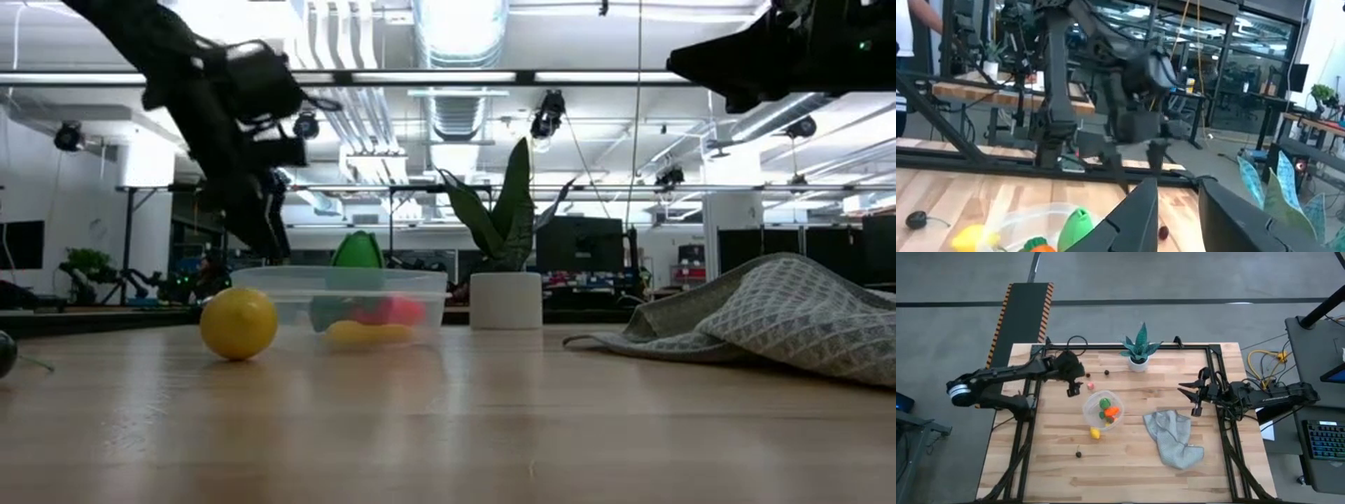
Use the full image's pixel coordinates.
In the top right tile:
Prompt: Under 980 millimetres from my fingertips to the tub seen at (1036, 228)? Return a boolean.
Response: true

